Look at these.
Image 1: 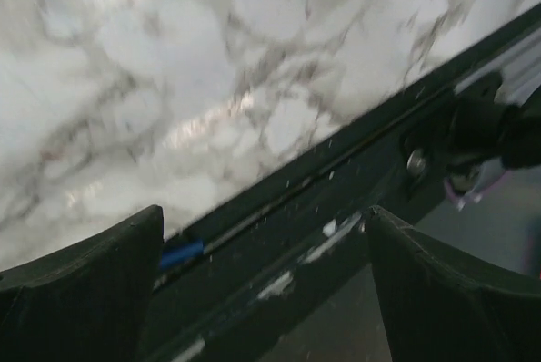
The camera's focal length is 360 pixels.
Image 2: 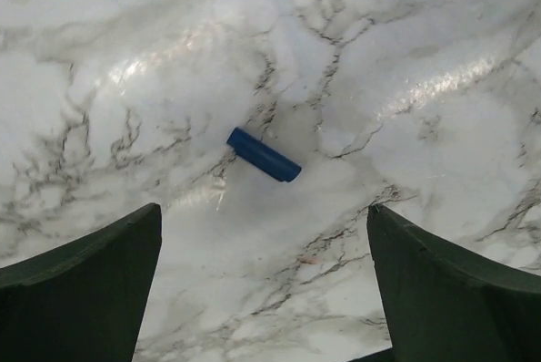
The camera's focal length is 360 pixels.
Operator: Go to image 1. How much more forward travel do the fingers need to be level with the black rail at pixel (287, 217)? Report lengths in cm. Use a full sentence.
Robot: The black rail at pixel (287, 217) lies ahead of the gripper tips, along the gripper axis, by 9.5 centimetres.
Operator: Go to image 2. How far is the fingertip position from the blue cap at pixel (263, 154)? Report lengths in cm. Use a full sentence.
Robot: From the end effector fingertips to the blue cap at pixel (263, 154) it is 4.9 centimetres.
